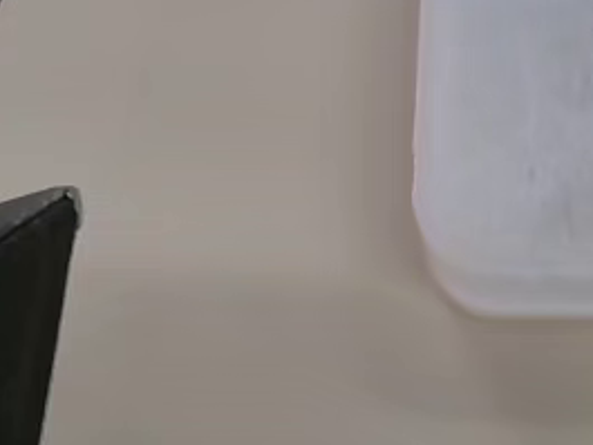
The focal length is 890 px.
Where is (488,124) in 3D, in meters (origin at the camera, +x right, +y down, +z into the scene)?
(0.040, -0.021, 0.182)

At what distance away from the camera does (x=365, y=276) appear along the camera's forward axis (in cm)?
19.1

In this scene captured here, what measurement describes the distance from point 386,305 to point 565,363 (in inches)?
1.49

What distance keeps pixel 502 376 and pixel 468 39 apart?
0.07 metres

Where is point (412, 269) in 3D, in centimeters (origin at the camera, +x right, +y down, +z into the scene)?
(2.4, 1.0, 18.8)

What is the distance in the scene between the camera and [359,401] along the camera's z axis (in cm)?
18.0

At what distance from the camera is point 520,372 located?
0.17 meters

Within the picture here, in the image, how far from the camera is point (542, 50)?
0.602 feet

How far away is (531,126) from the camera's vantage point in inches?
7.05

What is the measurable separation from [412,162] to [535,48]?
0.118 feet

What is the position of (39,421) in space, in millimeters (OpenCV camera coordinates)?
(-26, 20, 90)

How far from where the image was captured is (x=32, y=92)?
0.805ft

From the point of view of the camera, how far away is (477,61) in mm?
188

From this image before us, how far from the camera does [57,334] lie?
96 mm

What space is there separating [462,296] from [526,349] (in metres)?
0.02

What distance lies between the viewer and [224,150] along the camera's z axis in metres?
0.22
